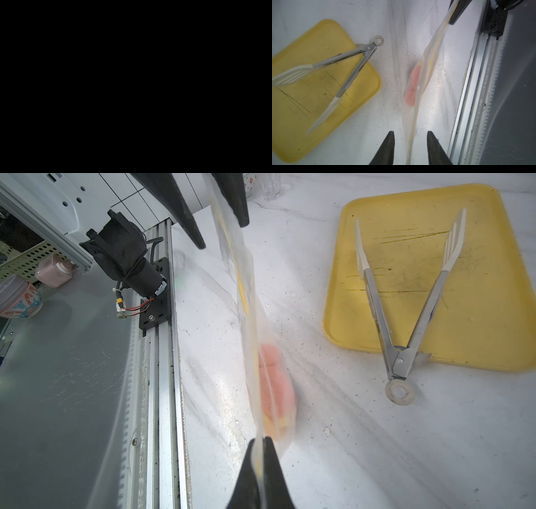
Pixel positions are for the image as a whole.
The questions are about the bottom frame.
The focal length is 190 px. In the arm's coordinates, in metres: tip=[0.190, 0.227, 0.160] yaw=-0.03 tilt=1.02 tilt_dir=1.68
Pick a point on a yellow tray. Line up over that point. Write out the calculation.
Yellow tray: at (478, 230)
Going straight down, the gripper lands at: (261, 448)
Error right in the image ~ 0.297 m
Error up in the image ~ 0.269 m
Image right, in the arm's axes = (cos(yaw), sin(yaw)) = (cos(-0.03), sin(-0.03)) = (1.000, -0.030)
Image up, in the arm's axes = (-sin(yaw), cos(yaw)) = (0.030, 1.000)
Move = error right * image right + error up * image up = 0.297 * (1.000, -0.030) + 0.269 * (0.030, 1.000) = (0.305, 0.260) m
Goal = tip + move = (0.190, 0.227) + (0.305, 0.260) = (0.495, 0.487) m
Length of the move = sqrt(0.305**2 + 0.260**2) = 0.401 m
Already lined up (within 0.02 m)? 0.401 >= 0.02, so no
